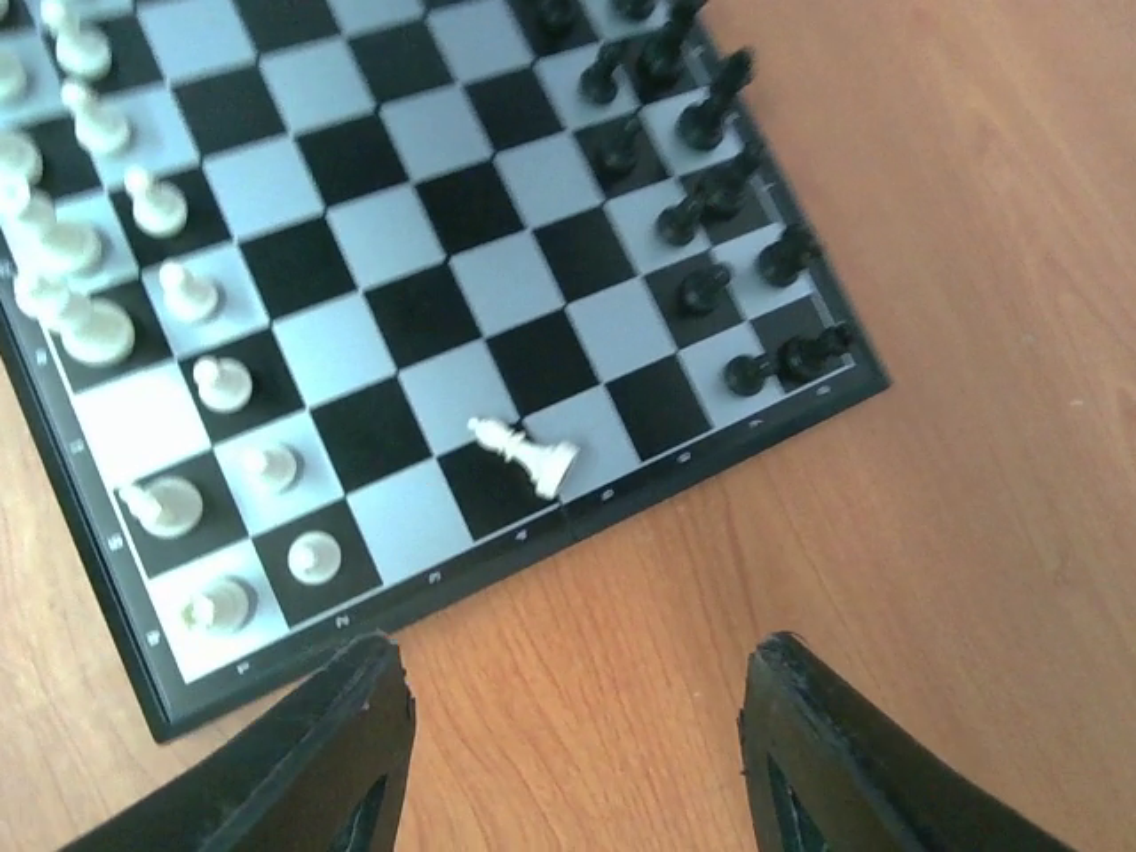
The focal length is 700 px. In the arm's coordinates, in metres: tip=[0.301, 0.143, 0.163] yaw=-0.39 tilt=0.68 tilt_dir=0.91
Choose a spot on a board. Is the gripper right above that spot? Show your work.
Board: pixel (428, 261)
Where the gripper would land: (482, 607)
Gap right in the image ≈ -0.025 m
Gap up in the image ≈ 0.119 m
Image right, in the arm's axes = (cos(yaw), sin(yaw)) = (cos(-0.39), sin(-0.39)) = (0.925, -0.380)
Image up, in the arm's axes = (-sin(yaw), cos(yaw)) = (0.380, 0.925)
Move = gap right * image right + gap up * image up = -0.025 * (0.925, -0.380) + 0.119 * (0.380, 0.925) = (0.022, 0.120) m
New position = tip + move = (0.301, 0.143) + (0.022, 0.120) = (0.323, 0.263) m
Distance to move = sqrt(0.022^2 + 0.120^2) = 0.122 m
Lined up (within 0.02 m)? 0.122 >= 0.02, so no
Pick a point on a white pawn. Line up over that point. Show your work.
White pawn: pixel (160, 208)
Where the gripper would land: (482, 607)
Gap right in the image ≈ -0.112 m
Gap up in the image ≈ 0.127 m
Image right, in the arm's axes = (cos(yaw), sin(yaw)) = (cos(-0.39), sin(-0.39)) = (0.925, -0.380)
Image up, in the arm's axes = (-sin(yaw), cos(yaw)) = (0.380, 0.925)
Move = gap right * image right + gap up * image up = -0.112 * (0.925, -0.380) + 0.127 * (0.380, 0.925) = (-0.055, 0.160) m
New position = tip + move = (0.301, 0.143) + (-0.055, 0.160) = (0.246, 0.303) m
Distance to move = sqrt((-0.055)^2 + 0.160^2) = 0.169 m
Lined up already (within 0.02 m)? 0.169 >= 0.02, so no
